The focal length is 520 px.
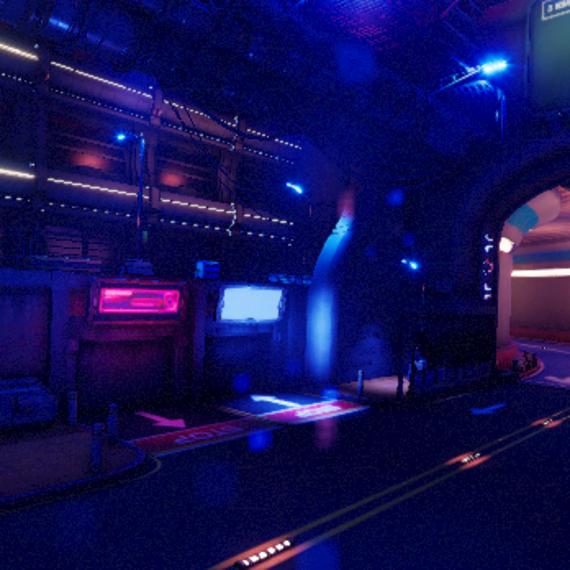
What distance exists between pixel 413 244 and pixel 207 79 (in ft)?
52.0

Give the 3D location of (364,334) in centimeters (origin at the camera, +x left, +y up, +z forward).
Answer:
(-412, -254, 2611)

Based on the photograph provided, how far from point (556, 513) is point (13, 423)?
1414 cm

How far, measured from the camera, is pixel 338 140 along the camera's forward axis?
20.6 metres

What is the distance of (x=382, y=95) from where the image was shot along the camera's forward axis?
1922 centimetres

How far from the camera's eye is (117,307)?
738 inches

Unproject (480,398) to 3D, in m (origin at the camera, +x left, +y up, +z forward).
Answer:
(-8.90, -5.15, 22.70)

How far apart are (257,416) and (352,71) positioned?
12.3 m

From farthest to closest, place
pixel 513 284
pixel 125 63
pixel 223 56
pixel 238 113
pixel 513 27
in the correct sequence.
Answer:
pixel 513 284 > pixel 238 113 > pixel 513 27 > pixel 223 56 > pixel 125 63

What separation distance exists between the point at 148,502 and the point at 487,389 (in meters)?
19.3

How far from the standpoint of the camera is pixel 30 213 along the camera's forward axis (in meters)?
22.8

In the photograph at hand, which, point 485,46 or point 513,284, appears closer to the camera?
point 485,46

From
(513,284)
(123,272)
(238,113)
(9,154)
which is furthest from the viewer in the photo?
(513,284)

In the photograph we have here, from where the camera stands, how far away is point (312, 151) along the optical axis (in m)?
31.9

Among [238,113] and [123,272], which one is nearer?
[123,272]

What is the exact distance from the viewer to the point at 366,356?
26.2m

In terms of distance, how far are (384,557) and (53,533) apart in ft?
19.2

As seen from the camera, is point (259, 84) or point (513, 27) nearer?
point (259, 84)

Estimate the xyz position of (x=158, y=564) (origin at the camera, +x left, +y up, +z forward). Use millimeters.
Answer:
(1980, -4469, 8481)

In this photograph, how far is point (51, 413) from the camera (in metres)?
16.1

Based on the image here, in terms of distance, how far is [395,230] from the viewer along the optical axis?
2791 centimetres

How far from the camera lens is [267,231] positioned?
31.1 metres

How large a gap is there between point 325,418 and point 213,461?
5866mm
